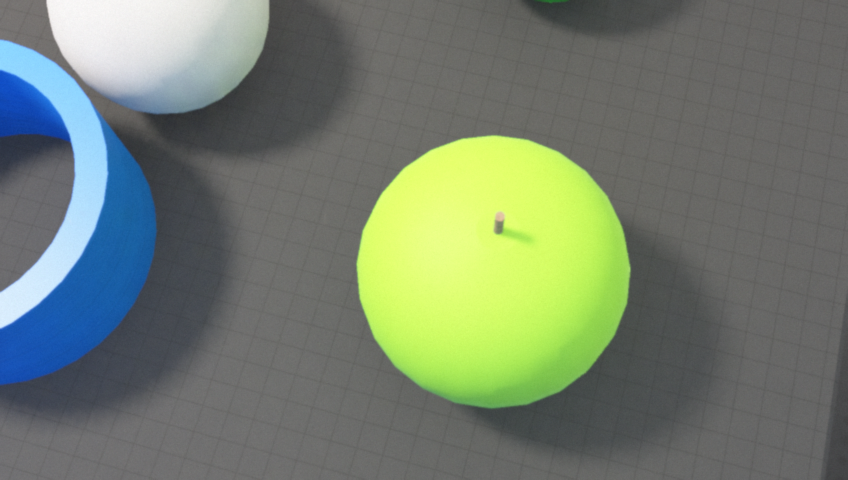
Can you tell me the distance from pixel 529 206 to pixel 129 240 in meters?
0.124

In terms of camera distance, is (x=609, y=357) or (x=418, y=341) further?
(x=609, y=357)

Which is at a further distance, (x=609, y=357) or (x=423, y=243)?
(x=609, y=357)

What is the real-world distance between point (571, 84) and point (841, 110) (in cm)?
8.9

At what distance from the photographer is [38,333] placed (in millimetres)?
274

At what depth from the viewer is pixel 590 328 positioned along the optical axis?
248mm

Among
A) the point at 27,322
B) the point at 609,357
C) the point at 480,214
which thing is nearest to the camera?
the point at 480,214

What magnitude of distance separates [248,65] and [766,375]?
185 millimetres

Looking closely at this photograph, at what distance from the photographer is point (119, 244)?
28.6 cm

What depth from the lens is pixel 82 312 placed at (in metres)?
0.283

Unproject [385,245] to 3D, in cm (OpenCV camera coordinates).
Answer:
(-1.0, 0.1, 25.2)

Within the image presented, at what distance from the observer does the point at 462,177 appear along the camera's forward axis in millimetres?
249

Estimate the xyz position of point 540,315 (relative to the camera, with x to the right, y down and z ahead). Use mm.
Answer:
(28, 18, 240)

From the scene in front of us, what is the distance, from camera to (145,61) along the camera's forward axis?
0.921 feet

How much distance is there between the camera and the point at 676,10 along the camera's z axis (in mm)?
339

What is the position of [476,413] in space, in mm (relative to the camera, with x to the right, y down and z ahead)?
(16, 52, 296)

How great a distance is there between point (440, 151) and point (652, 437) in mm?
108

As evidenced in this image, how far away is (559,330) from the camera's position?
0.243 meters

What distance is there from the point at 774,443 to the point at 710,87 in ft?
0.387

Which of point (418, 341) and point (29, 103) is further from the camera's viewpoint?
point (29, 103)

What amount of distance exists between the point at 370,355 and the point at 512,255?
0.080 m

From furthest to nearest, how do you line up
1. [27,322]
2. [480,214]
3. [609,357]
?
[609,357], [27,322], [480,214]

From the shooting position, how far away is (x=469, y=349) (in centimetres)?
24.3
